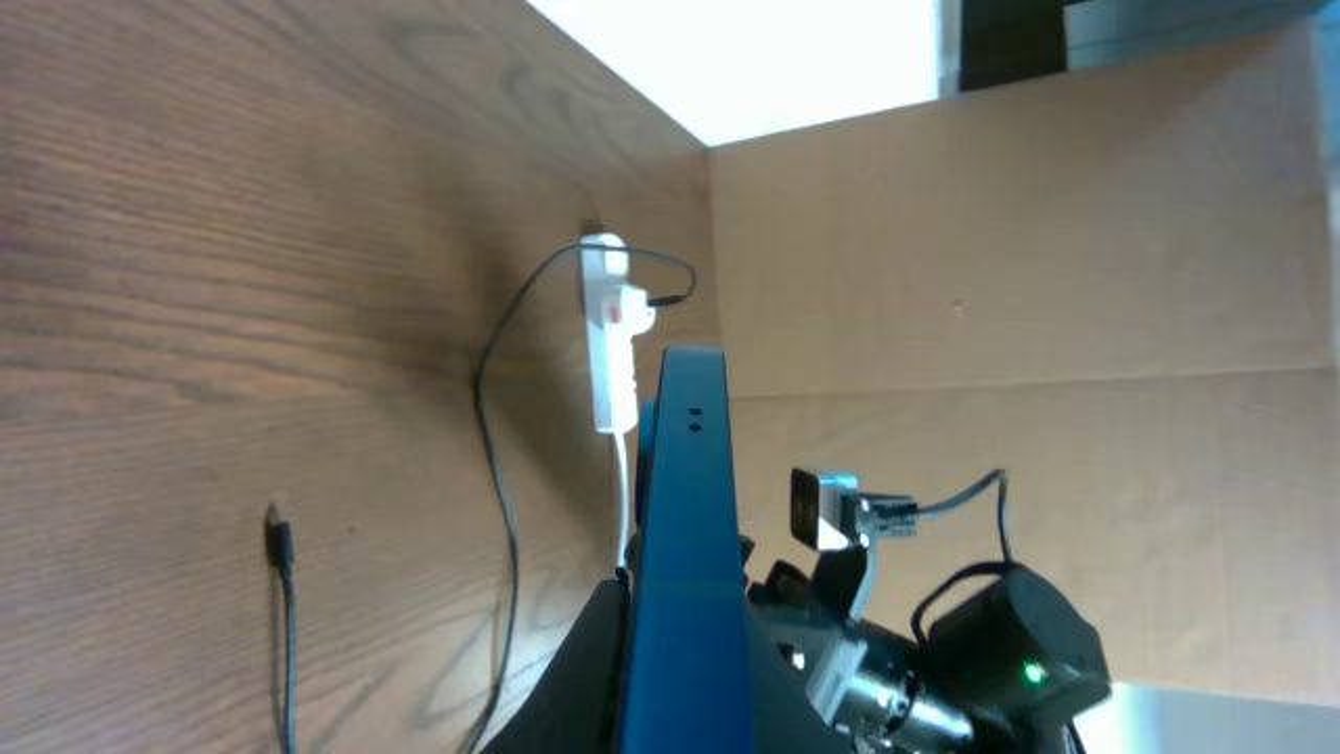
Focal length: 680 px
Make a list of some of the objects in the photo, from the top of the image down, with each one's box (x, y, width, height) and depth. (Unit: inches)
1. white plug: [580, 232, 75, 204]; 26.8 in
2. black USB cable: [266, 505, 31, 249]; 14.5 in

